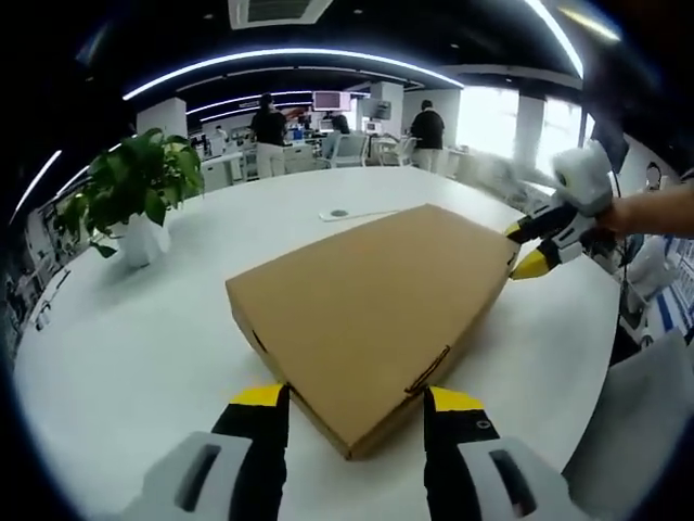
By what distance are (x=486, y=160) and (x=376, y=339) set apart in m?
4.975

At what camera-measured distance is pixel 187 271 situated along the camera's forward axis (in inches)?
12.92

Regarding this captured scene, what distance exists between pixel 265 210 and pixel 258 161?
2285 millimetres

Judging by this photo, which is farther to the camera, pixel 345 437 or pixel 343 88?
pixel 343 88

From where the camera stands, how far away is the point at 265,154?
7.130 feet

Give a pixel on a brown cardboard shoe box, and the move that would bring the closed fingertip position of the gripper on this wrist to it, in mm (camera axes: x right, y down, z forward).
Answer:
[374,299], offset (13, -40, 20)

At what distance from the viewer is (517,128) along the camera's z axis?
2.755 meters

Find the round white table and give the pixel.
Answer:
[130, 347]

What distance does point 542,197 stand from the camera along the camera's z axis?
4.757 ft

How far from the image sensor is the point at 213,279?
1.028 ft

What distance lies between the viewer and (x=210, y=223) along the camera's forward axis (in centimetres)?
49.7

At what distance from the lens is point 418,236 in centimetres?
21.4

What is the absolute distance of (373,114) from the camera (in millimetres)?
2830

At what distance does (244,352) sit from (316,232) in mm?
282

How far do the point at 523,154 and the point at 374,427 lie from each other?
4787 millimetres

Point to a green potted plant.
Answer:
(136, 190)

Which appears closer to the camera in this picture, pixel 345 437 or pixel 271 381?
pixel 345 437

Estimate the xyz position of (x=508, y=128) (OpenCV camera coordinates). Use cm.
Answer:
(287.7, -295.2, 292.2)

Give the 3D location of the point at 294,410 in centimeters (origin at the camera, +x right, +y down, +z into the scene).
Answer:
(-5.5, 11.1, 17.1)

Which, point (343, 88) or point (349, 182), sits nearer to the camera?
point (349, 182)
